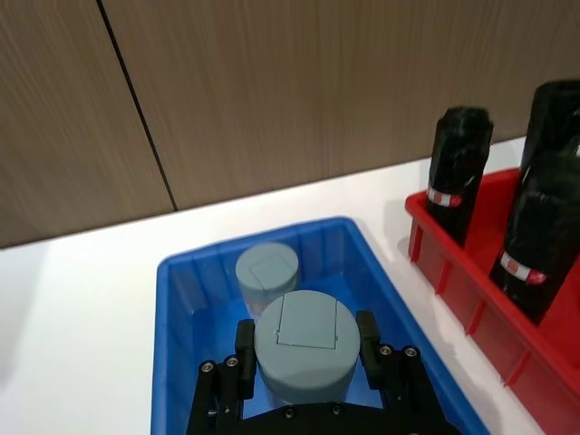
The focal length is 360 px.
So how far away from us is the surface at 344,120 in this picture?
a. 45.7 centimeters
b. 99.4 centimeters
a. 45.7 centimeters
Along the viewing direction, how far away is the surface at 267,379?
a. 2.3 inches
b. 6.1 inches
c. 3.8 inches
b. 6.1 inches
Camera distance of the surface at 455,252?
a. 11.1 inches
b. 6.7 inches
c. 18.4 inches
a. 11.1 inches
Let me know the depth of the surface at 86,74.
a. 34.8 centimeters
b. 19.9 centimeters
a. 34.8 centimeters
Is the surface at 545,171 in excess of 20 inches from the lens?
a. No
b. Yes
a. No
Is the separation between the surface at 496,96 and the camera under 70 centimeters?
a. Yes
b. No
a. Yes
